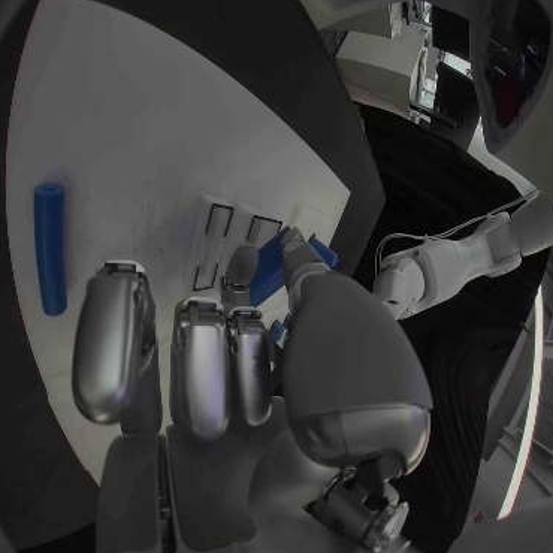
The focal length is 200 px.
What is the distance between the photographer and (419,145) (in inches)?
42.61

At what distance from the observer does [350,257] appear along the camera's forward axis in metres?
0.527

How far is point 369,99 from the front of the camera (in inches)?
45.67

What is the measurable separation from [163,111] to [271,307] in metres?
0.227

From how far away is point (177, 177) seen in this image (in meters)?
0.106

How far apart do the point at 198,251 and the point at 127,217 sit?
0.170 ft

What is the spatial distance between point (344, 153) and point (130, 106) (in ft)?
0.855

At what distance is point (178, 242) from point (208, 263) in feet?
0.086

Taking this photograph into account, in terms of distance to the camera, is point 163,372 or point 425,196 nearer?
point 163,372

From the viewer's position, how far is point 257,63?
10.9 centimetres

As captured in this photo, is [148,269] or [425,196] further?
[425,196]

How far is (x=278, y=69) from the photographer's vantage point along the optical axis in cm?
12.3

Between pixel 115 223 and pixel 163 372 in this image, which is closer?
pixel 115 223

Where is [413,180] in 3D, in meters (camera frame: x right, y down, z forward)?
(0.938, -0.531, 1.145)

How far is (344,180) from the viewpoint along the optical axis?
29.2 centimetres

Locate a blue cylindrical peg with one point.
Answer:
[51, 245]

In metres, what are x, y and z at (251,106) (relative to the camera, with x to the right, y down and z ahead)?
(-0.016, -0.096, 0.123)

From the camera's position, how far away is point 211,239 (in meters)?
0.137
